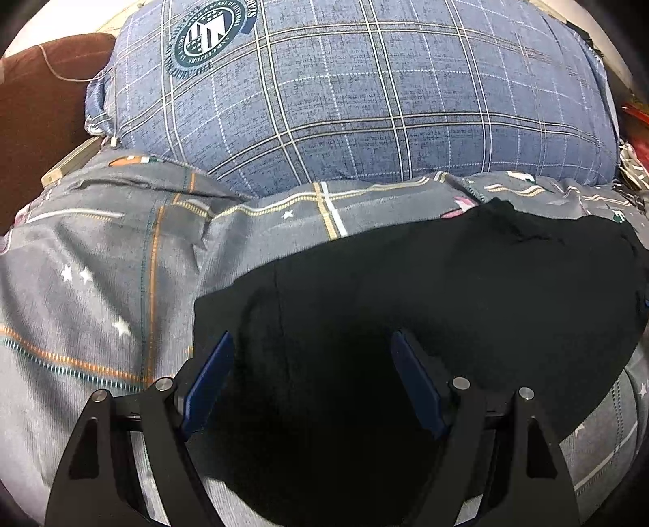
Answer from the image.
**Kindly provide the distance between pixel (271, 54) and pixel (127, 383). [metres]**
0.394 metres

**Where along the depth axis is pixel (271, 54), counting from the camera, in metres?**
0.238 metres

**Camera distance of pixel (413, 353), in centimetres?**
9.0 centimetres

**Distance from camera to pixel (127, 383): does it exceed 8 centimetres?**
yes

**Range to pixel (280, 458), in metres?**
0.092 metres

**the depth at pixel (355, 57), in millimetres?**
240 millimetres

